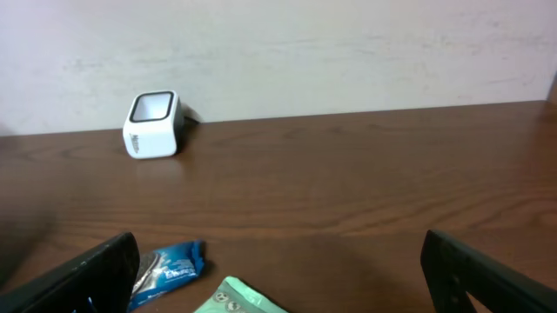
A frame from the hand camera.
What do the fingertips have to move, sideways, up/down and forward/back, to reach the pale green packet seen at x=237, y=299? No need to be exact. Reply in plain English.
The move is 34 millimetres to the left, 146 millimetres down and 99 millimetres forward.
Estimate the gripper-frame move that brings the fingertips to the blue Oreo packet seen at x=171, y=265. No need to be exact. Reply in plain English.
100 millimetres to the left, 134 millimetres down and 126 millimetres forward in the hand's frame.
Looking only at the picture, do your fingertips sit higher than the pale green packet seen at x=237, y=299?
Yes.
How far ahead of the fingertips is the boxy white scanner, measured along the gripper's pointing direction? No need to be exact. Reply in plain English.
386 millimetres forward.
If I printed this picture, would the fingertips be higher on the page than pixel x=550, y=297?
Yes.
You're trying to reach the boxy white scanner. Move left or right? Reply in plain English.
Left.
